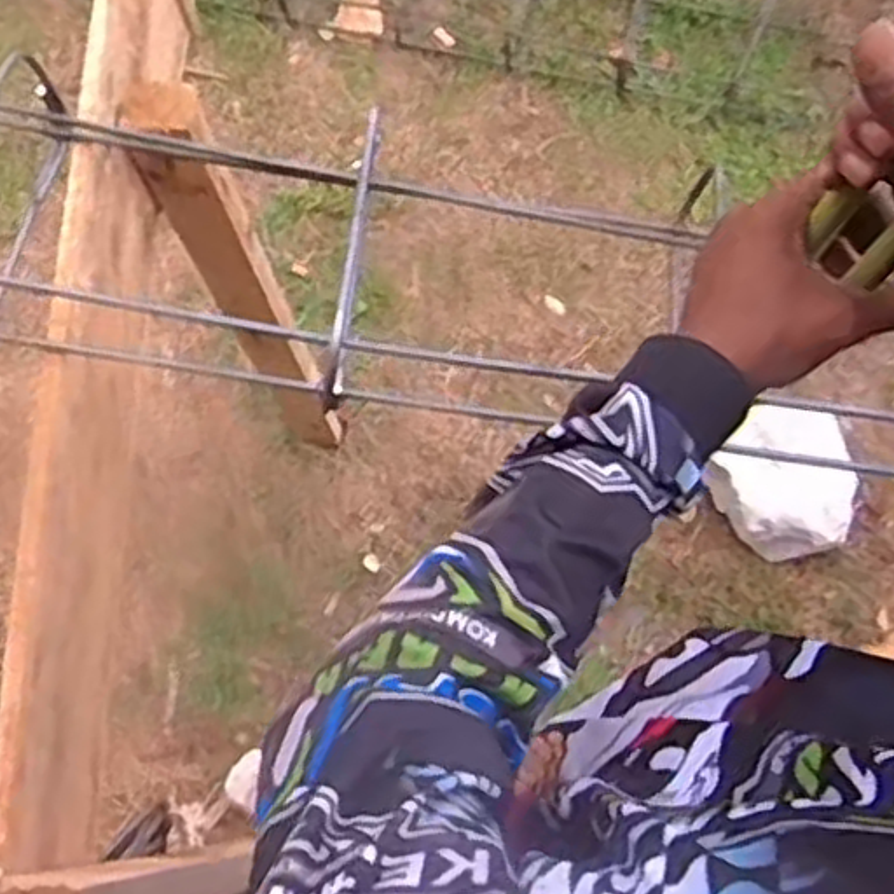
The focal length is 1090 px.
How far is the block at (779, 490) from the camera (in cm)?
149.7
